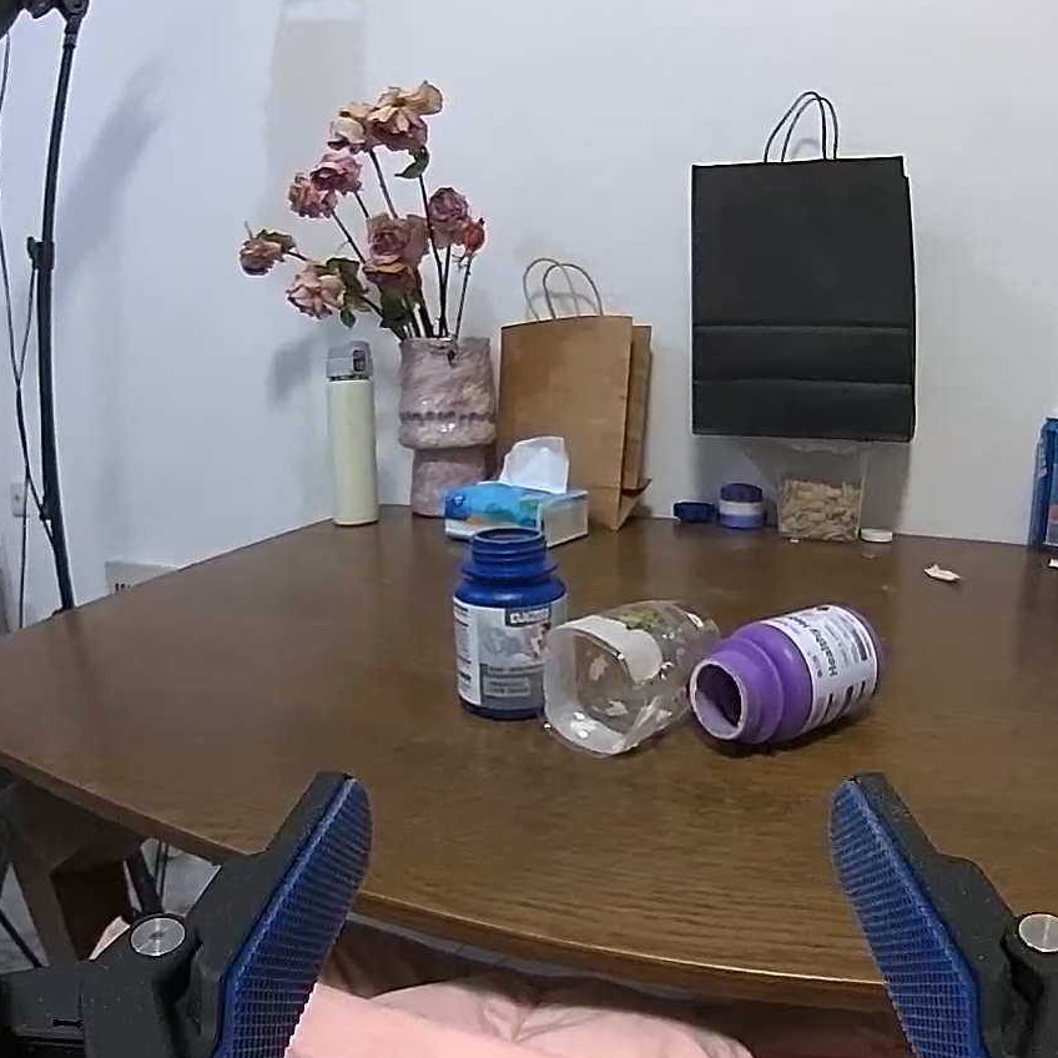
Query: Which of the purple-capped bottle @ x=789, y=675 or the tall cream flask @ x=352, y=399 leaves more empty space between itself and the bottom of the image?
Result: the tall cream flask
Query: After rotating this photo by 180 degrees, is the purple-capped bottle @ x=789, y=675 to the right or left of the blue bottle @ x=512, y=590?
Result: left
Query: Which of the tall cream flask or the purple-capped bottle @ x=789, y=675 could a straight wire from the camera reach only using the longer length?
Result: the tall cream flask
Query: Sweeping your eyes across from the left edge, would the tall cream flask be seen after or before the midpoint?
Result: before
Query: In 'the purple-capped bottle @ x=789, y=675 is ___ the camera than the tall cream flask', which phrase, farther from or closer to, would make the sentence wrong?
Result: farther from
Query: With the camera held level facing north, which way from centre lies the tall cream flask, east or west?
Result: west
